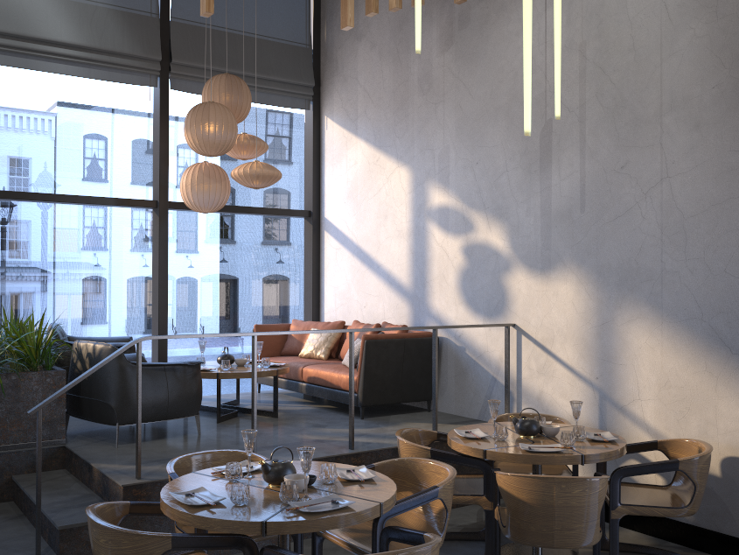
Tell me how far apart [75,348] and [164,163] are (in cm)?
268

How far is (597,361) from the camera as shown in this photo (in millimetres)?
5707

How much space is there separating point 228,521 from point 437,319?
432cm

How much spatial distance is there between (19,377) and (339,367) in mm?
2872

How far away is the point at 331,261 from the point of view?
8.80 meters

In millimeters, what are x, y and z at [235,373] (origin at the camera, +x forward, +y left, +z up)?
(6557, 1132, -810)

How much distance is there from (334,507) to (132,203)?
211 inches

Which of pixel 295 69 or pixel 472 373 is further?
pixel 295 69

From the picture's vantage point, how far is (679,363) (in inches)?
203

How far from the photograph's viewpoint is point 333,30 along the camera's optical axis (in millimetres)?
8797

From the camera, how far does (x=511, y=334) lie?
21.1 ft

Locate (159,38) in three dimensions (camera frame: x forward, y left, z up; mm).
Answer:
(7935, 2153, 2444)

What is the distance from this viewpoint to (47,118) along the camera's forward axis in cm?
2346

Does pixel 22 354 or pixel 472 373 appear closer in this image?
pixel 22 354

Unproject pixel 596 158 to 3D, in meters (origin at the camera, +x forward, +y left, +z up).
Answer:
(5.73, -1.68, 0.88)

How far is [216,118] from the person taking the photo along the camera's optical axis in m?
6.62

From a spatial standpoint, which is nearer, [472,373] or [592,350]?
[592,350]

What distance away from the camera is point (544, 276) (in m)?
6.15

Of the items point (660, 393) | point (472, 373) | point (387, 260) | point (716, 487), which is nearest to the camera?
point (716, 487)

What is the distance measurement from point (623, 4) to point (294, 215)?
4.45 meters

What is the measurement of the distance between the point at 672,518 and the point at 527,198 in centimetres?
261

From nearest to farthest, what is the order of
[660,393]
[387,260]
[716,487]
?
[716,487] < [660,393] < [387,260]

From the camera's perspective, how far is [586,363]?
19.0ft
